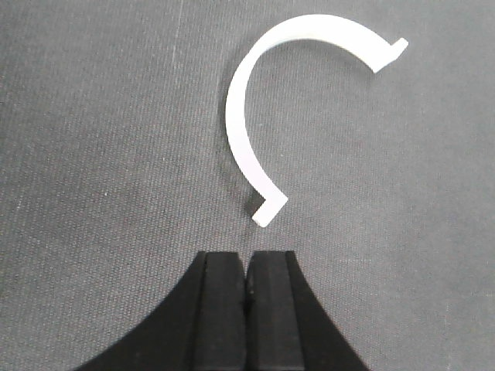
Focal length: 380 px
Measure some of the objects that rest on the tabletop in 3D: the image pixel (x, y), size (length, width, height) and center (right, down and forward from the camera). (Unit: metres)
- white curved plastic part: [371, 49]; [0.186, 0.091, 0.021]; [0.037, -0.071, 0.283] m

